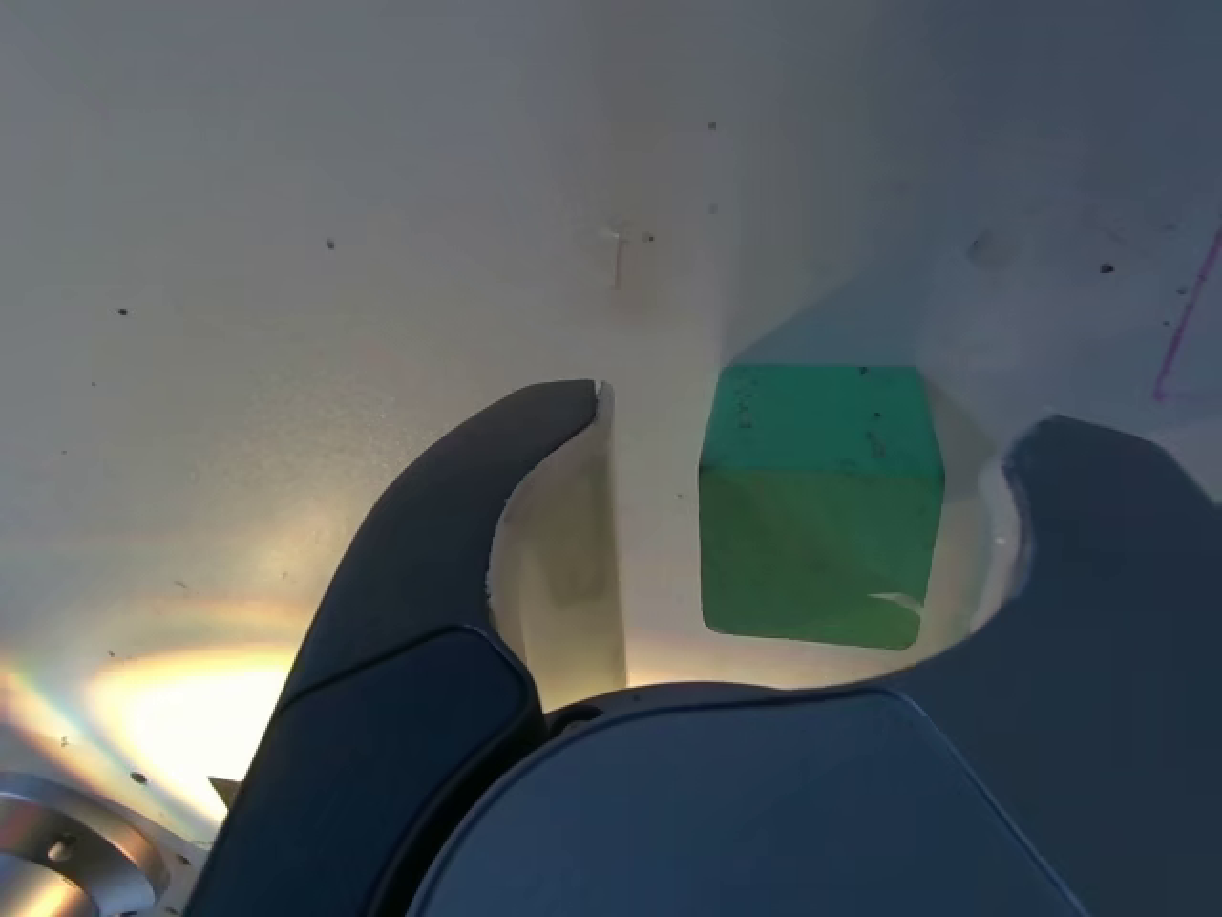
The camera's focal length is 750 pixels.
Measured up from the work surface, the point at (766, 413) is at 2.5 centimeters.
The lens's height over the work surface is 14.4 centimeters.
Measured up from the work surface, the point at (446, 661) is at 10.0 centimeters.
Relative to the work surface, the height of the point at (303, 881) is 12.1 centimeters.
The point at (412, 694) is 10.4 centimeters above the work surface.
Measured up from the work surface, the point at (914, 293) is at 0.0 centimeters.
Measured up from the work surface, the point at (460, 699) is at 10.4 centimeters.
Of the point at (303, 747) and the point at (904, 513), the point at (904, 513) is lower.
